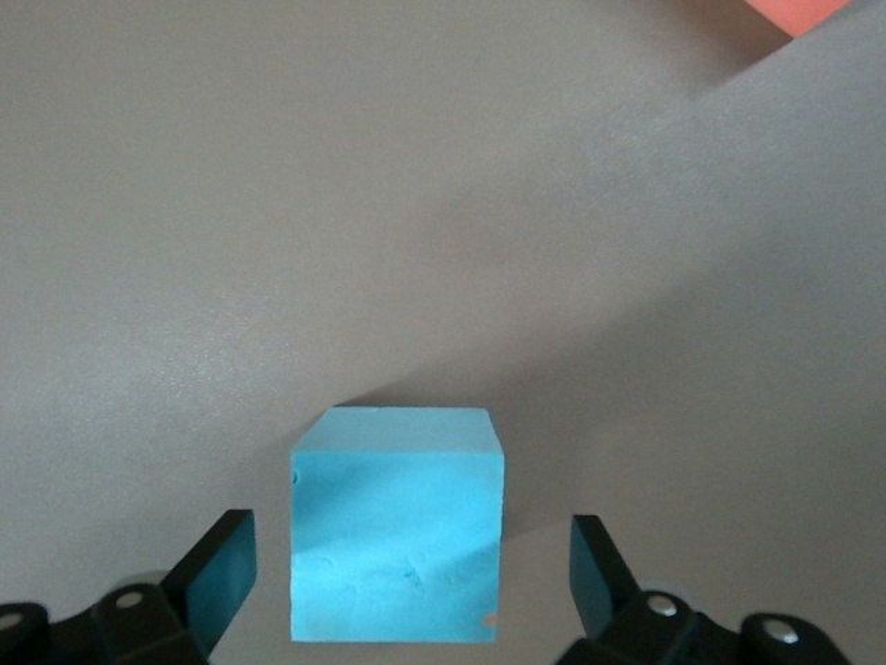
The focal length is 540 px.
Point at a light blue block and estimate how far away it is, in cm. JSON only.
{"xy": [398, 488], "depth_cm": 15.2}
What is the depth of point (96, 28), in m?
0.19
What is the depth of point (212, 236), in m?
0.20
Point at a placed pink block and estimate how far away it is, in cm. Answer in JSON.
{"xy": [798, 24], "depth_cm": 19.0}
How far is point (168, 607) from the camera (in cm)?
10.5
